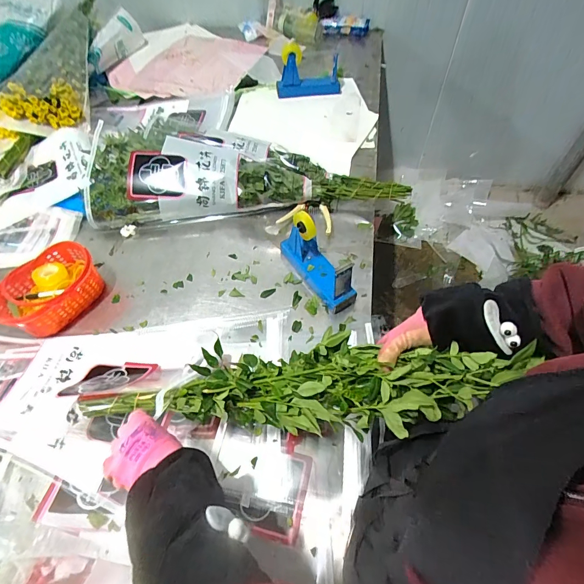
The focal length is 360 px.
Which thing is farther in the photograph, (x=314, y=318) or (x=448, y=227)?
(x=448, y=227)

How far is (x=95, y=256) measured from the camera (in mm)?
837

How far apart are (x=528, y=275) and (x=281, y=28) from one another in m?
1.146

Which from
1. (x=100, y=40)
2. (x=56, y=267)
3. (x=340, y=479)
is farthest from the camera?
(x=100, y=40)

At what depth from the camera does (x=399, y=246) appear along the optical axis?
1829mm

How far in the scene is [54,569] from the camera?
71.7 cm

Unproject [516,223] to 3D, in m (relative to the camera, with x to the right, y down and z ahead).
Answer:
(1.186, -0.362, 1.889)

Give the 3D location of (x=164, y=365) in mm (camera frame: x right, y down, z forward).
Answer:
(-247, 143, 692)

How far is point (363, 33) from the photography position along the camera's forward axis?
127.8 cm

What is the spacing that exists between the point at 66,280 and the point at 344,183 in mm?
686

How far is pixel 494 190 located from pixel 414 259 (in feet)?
2.530

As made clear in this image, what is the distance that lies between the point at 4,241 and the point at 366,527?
1.011 metres

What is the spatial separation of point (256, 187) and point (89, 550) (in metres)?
0.752

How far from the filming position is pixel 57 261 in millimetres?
770

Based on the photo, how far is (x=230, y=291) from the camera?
0.786 metres

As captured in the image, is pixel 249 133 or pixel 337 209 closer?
pixel 337 209

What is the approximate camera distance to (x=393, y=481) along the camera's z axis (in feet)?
1.538

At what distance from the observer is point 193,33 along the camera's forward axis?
135.4 centimetres

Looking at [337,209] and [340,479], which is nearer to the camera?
[340,479]

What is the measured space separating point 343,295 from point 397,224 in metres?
1.283

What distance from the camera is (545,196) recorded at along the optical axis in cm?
194.5

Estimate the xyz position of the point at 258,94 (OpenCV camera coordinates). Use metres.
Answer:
(-0.110, -0.643, 1.164)

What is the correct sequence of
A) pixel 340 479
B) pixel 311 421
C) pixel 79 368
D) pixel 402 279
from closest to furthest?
pixel 311 421 < pixel 340 479 < pixel 79 368 < pixel 402 279
